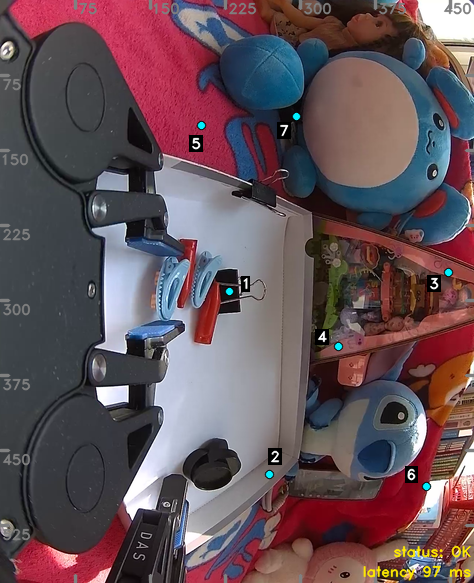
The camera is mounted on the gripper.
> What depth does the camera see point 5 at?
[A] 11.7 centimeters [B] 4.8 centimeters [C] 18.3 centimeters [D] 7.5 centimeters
C
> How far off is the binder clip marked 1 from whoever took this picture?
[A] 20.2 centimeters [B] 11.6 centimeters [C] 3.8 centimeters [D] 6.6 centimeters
A
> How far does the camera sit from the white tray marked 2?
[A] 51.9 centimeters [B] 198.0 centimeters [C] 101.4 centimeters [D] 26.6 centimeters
D
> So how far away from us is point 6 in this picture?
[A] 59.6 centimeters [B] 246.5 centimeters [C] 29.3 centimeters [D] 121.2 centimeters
C
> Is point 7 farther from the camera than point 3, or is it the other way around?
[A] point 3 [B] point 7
B
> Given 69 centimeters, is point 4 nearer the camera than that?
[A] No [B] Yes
B
